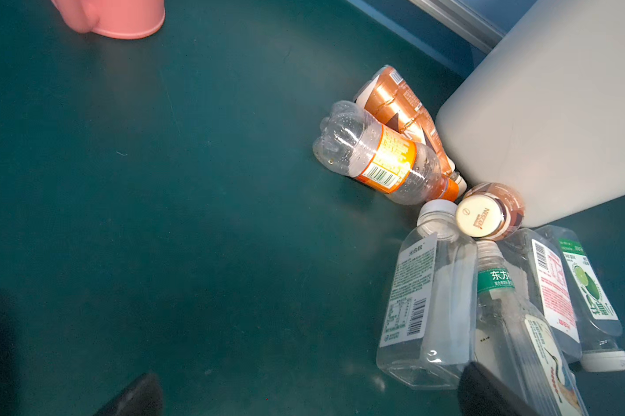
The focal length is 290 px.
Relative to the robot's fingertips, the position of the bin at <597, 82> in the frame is higher.
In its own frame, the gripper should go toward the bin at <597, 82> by 27 centimetres right and 6 centimetres up.
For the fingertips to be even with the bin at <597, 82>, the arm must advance 22 centimetres.
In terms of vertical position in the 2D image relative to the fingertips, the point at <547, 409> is further down.
